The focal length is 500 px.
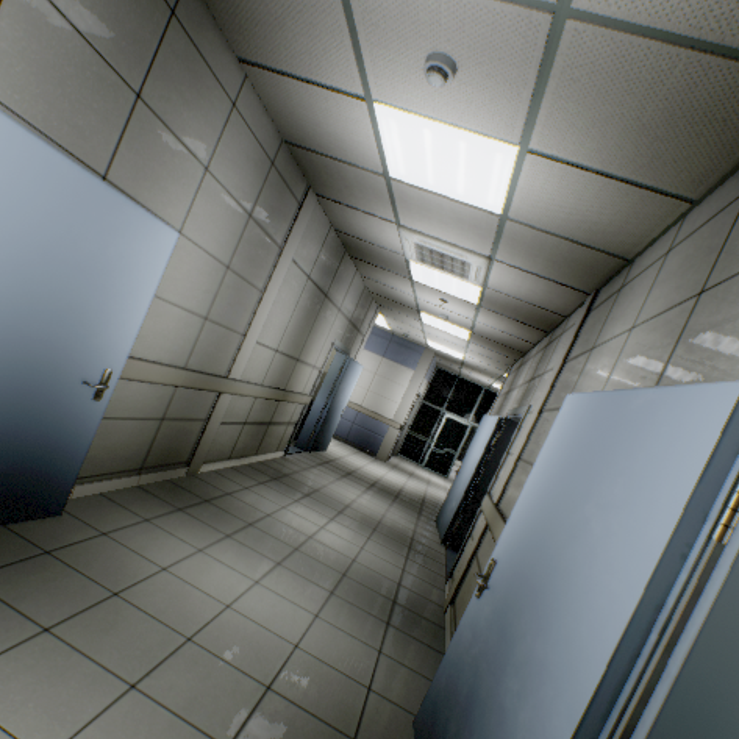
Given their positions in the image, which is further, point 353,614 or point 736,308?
point 353,614

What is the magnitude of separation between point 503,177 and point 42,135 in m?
2.70

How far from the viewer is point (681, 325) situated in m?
2.31

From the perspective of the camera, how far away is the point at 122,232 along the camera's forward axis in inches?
110

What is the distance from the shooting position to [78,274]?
8.63 feet

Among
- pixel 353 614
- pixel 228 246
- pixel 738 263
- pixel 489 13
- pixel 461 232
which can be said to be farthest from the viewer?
pixel 461 232

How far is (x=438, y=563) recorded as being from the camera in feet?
20.3

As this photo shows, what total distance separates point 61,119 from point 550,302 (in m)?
4.70

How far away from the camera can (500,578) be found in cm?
242

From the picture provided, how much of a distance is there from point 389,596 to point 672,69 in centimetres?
409

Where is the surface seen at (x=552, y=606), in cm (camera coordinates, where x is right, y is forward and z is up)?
(65, 178, -86)

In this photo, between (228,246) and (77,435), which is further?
(228,246)

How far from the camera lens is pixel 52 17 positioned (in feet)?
7.26

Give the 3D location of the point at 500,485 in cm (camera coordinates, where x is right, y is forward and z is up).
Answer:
(125, 484, -113)

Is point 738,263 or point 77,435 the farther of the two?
point 77,435

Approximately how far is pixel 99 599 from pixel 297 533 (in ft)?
8.40

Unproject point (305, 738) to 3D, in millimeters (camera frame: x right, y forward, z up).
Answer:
(-306, 2239, -1754)

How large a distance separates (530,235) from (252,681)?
12.2ft

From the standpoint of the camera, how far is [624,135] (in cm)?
264

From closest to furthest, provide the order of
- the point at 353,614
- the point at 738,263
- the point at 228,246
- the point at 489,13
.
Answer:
the point at 738,263
the point at 489,13
the point at 353,614
the point at 228,246

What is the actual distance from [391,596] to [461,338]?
6323 mm

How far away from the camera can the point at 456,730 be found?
6.76ft

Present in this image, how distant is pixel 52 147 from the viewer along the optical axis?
2.27 meters
